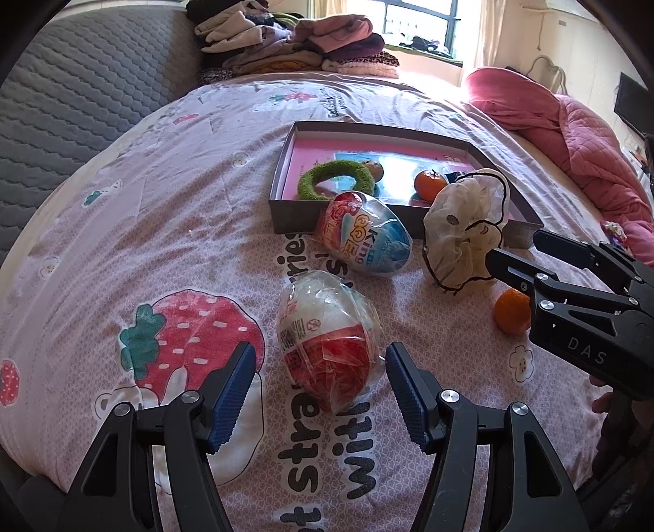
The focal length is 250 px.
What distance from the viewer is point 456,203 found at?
0.508 feet

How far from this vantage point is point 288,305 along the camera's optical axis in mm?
125

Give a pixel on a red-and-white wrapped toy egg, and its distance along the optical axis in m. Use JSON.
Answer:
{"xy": [327, 339], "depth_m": 0.109}

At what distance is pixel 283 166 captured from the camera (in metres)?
0.26

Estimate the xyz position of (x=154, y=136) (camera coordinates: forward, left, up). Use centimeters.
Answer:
(38.3, 36.0, 30.6)

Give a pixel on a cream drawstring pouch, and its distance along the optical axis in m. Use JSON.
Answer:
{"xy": [466, 233], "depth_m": 0.169}

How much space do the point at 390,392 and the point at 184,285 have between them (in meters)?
0.17

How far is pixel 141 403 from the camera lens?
0.12 metres

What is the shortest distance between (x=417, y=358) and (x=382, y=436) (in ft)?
0.18

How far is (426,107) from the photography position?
518 millimetres

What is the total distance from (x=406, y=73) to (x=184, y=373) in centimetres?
164.9

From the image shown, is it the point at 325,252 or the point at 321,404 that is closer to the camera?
the point at 321,404

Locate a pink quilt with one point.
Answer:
(572, 135)

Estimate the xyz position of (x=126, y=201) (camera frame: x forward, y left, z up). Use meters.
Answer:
(0.247, 0.260, 0.104)

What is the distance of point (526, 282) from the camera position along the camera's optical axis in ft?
0.35

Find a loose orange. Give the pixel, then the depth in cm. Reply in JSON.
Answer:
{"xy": [510, 313], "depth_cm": 14.8}

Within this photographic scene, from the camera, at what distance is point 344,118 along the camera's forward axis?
41.1 centimetres

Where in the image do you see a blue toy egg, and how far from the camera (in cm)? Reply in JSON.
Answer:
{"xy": [368, 237], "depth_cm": 15.7}

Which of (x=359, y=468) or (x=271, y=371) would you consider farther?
(x=271, y=371)

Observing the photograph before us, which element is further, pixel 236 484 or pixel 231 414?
pixel 236 484

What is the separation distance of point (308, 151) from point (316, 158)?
27mm

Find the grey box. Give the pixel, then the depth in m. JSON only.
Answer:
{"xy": [294, 215], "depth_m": 0.208}

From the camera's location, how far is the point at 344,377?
107 mm
